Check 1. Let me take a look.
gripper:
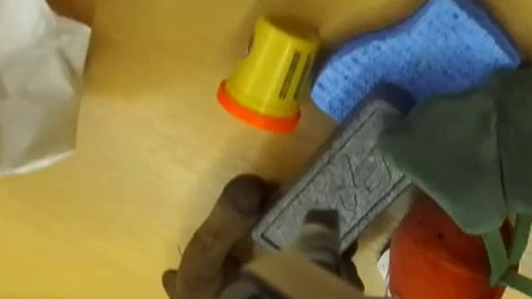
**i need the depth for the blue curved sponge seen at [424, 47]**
Roughly 37.0 cm

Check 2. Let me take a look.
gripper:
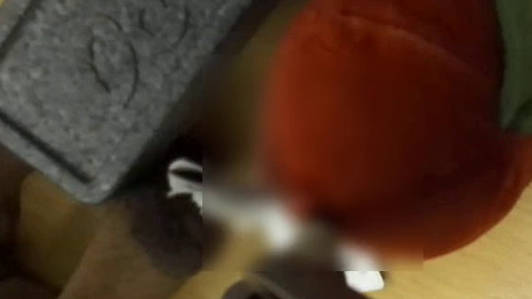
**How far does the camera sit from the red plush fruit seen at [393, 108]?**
Roughly 14.0 cm

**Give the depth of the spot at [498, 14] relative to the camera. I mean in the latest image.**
Roughly 14.0 cm

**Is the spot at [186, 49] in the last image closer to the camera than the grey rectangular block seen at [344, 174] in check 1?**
Yes

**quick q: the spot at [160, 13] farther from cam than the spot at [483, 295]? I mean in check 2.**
No

